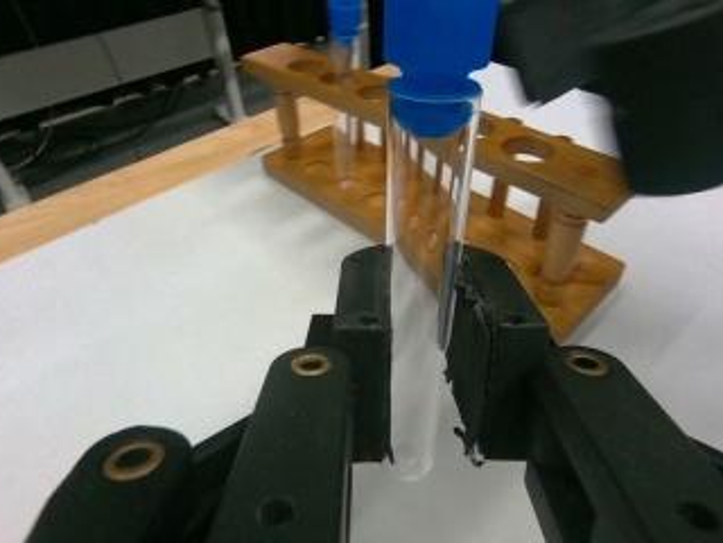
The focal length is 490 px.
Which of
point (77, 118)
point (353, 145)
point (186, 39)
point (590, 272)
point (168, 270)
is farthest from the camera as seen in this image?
point (77, 118)

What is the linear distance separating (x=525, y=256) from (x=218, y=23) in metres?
1.62

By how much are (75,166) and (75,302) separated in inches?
64.62

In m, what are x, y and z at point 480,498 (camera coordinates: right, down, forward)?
(0.045, 0.087, 0.185)

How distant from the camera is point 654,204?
0.31m

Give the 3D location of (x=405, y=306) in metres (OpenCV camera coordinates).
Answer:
(0.007, 0.006, 0.082)

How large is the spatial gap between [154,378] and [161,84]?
2135mm

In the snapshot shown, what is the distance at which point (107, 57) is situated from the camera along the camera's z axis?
4.862ft

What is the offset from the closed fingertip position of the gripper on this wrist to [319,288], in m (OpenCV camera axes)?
(-0.036, 0.007, 0.163)

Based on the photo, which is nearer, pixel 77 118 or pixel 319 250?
pixel 319 250

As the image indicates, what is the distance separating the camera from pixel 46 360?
24.8 centimetres

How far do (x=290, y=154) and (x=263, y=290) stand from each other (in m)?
0.12

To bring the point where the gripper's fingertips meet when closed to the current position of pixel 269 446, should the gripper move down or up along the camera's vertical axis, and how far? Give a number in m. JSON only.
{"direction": "down", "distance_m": 0.018}

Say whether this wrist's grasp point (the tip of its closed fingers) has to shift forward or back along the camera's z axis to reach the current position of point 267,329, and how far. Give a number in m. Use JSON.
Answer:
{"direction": "forward", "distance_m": 0.144}

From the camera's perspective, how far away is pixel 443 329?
3.36 inches

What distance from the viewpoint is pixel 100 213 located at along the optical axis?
0.38 m

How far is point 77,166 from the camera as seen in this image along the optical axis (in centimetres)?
166.2

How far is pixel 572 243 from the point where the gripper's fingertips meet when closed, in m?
0.13

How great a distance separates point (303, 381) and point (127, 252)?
277 millimetres

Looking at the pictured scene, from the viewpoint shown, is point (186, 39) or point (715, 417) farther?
point (186, 39)

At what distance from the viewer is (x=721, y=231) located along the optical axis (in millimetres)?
290

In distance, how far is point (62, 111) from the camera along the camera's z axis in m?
1.87

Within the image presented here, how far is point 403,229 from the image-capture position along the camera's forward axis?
0.242 feet

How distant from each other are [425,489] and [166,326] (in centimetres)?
15.6

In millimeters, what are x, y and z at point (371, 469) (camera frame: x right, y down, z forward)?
(4, 80, 197)

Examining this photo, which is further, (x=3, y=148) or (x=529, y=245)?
(x=3, y=148)

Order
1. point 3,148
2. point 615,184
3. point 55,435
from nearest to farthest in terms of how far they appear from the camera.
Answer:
point 615,184, point 55,435, point 3,148
